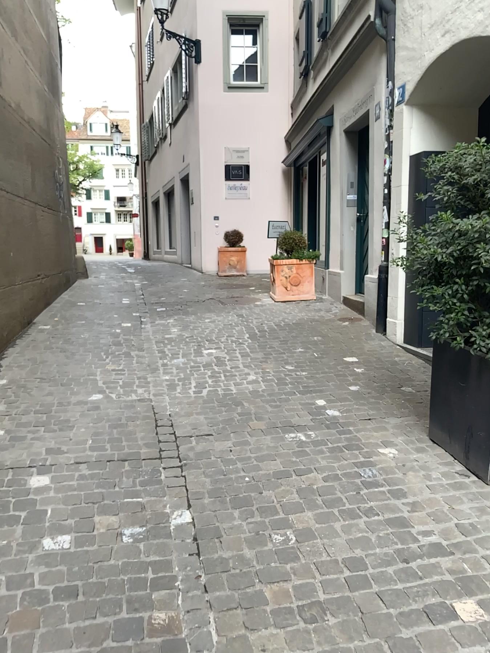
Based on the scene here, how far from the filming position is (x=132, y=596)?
205 centimetres

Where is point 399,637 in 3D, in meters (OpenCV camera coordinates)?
(0.49, 0.99, 1.86)

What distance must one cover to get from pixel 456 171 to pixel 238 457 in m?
1.85

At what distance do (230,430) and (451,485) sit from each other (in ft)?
4.26

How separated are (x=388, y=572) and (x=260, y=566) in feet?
1.56

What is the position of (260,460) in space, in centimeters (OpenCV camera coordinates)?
(8, 71, 308)

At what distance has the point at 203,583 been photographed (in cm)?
213

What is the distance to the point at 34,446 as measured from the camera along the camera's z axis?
3.19m

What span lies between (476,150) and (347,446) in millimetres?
1648

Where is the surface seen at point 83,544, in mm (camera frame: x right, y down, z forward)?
(-647, 876, 2328)

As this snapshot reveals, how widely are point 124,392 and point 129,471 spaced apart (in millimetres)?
1222

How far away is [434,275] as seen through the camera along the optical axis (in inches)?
119

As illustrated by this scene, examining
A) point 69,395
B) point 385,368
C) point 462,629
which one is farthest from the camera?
point 385,368

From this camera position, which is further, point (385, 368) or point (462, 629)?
point (385, 368)

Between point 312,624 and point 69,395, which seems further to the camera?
point 69,395

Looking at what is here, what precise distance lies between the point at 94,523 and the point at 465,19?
3872 mm

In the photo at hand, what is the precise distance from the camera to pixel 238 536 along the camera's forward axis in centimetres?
241

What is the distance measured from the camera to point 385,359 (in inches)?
191

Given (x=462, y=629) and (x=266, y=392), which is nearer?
(x=462, y=629)

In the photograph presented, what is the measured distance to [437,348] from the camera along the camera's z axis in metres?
3.03

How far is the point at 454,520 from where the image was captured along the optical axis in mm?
2456

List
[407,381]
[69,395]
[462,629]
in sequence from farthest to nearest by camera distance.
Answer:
[407,381]
[69,395]
[462,629]

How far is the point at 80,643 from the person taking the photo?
1838 mm
